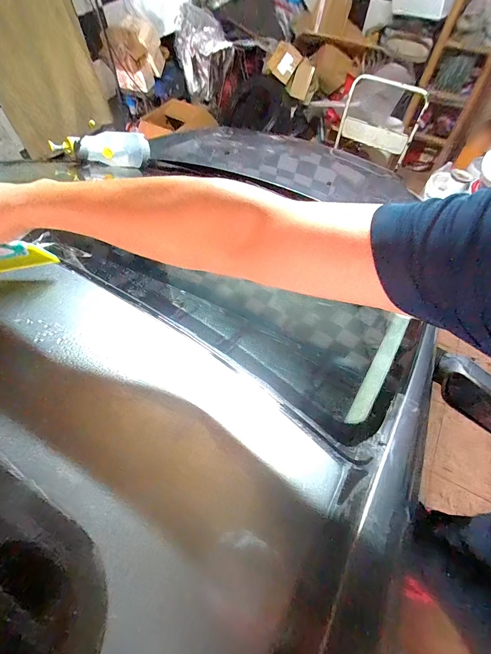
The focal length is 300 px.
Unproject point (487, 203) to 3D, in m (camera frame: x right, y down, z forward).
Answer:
(0.135, -0.069, 0.169)

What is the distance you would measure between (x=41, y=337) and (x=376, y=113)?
7.898 feet

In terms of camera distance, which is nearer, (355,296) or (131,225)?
(355,296)

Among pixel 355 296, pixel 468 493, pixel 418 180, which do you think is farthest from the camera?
pixel 418 180

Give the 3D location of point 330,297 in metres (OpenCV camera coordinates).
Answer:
(0.068, -0.024, 0.242)

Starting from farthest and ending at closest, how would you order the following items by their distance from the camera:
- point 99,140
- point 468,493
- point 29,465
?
point 468,493 > point 99,140 > point 29,465

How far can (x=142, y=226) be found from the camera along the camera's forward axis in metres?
0.288

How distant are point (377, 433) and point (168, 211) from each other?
36.3cm

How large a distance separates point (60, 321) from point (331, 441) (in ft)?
1.242

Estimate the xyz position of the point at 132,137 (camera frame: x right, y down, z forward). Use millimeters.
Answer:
(-451, -759, 1208)

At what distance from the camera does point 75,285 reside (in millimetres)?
456

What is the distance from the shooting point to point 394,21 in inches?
77.60

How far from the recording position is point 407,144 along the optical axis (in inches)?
79.68

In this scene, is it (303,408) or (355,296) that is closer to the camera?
(355,296)

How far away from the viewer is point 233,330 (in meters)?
0.462

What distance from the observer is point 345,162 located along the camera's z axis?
175.3cm

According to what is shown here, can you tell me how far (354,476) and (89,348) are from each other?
35.0cm

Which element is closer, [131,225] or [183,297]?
[131,225]

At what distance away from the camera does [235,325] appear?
0.473 metres

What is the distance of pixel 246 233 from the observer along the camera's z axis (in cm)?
25.4

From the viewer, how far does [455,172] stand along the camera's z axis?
1.950 metres

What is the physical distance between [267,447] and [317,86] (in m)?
2.771

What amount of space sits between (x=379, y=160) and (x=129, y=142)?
1.954 metres
